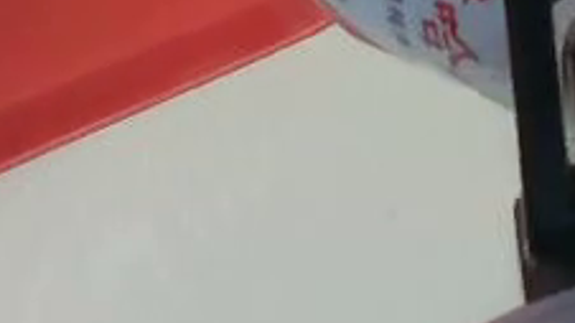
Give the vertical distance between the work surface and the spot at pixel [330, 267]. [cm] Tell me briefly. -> The spot at pixel [330, 267] is 0.0 centimetres above the work surface.
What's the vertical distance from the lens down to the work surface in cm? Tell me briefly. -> The camera is 32.6 centimetres above the work surface.
